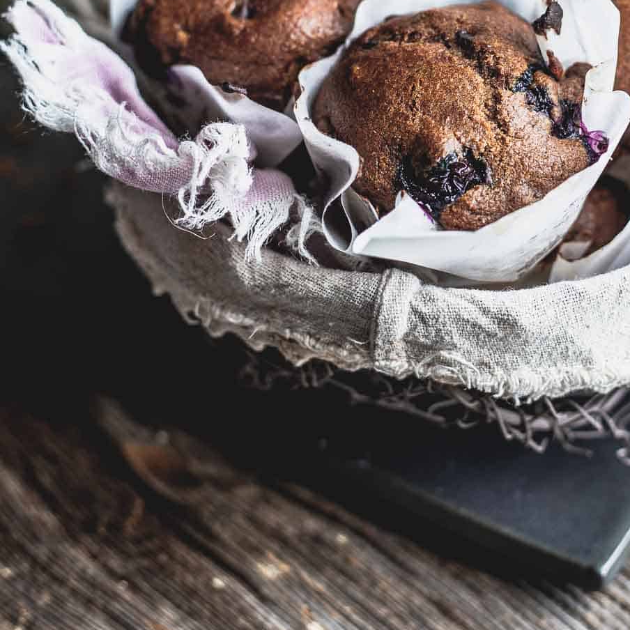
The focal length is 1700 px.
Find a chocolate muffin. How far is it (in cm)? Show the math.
Location: (458, 113)
Opposite edges: (320, 91), (605, 143)
Size in pixels = √((605 − 320)² + (143 − 91)²) = 290 px
Real size ≈ 7.2 cm
Depth = focal length × real size ÷ size in pixels = 1700 × 7.2 ÷ 290 = 42.2 cm
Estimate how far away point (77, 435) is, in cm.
54.0
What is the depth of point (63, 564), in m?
0.497
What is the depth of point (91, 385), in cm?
54.5
